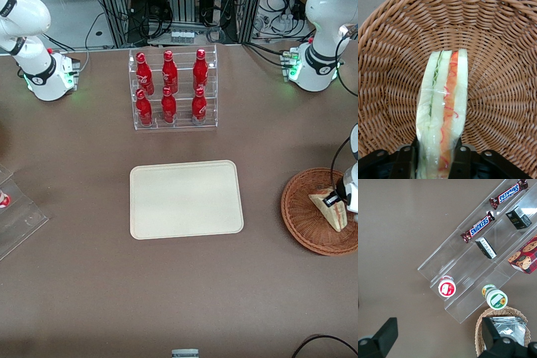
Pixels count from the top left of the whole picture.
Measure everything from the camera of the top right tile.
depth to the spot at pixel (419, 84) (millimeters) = 214
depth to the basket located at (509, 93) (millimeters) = 208
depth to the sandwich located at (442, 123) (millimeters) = 136
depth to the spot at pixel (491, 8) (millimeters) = 161
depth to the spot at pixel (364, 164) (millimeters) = 98
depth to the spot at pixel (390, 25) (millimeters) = 171
